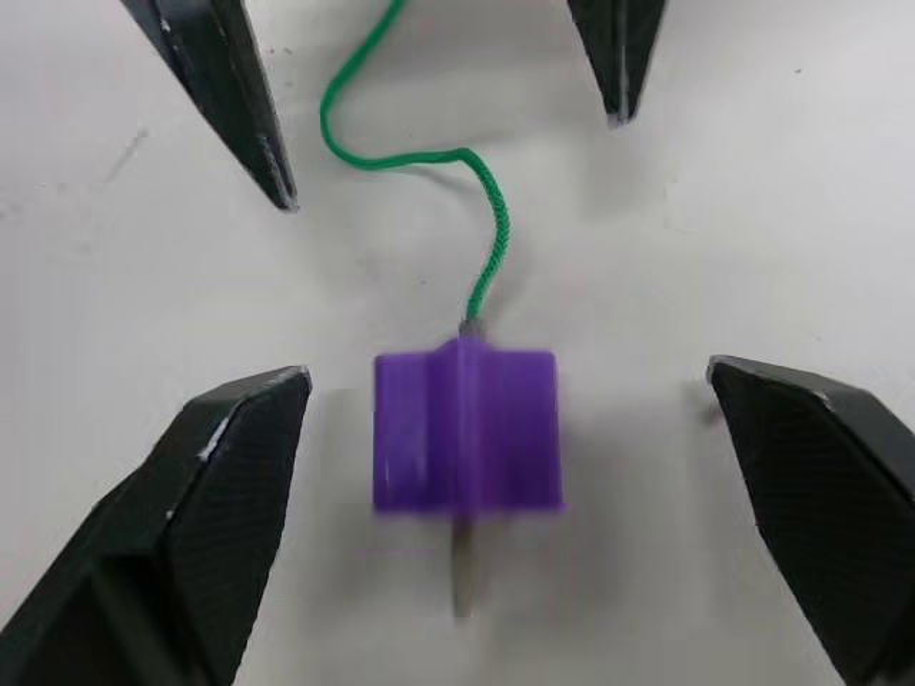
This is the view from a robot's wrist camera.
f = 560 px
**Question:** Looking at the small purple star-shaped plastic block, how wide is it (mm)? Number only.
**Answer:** 30

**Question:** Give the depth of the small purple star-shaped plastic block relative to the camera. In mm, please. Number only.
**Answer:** 87

